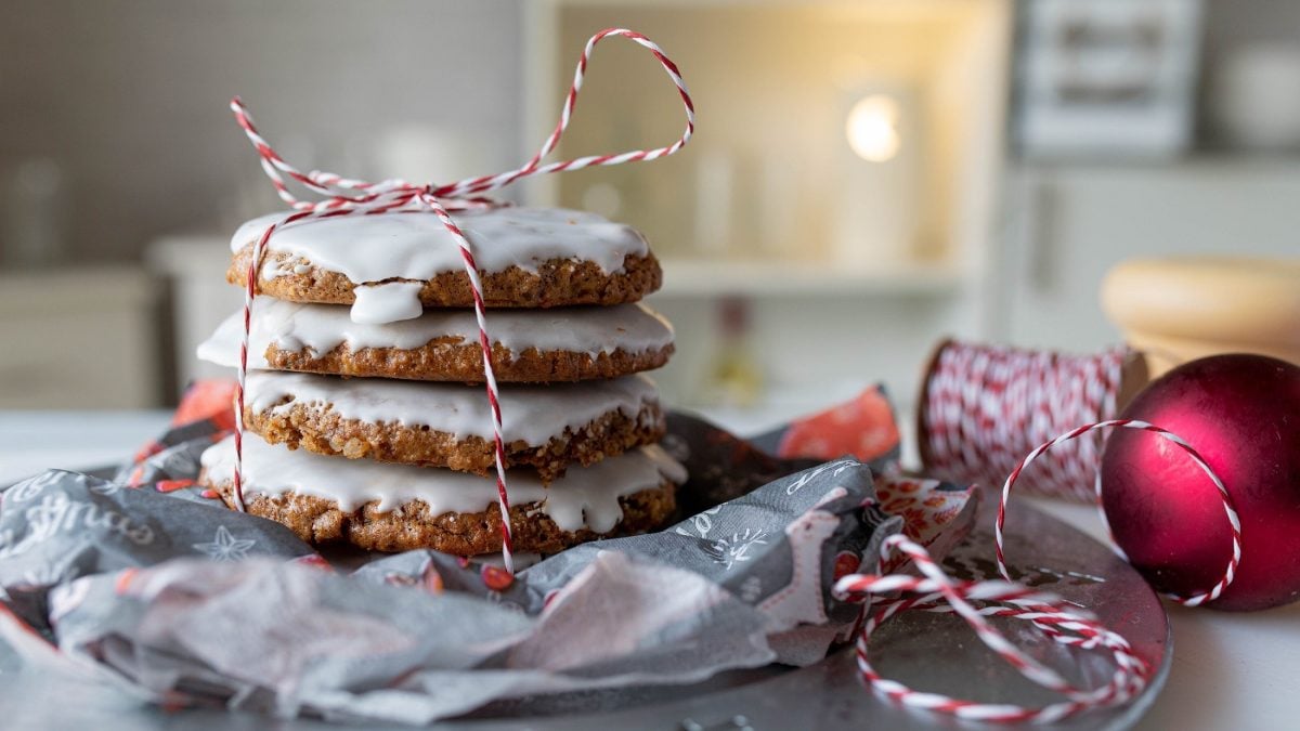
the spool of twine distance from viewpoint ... 0.344 m.
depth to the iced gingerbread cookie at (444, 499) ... 0.282 m.
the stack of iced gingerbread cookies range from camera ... 0.285 m.
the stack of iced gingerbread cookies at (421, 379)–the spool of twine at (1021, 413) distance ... 0.133 m.
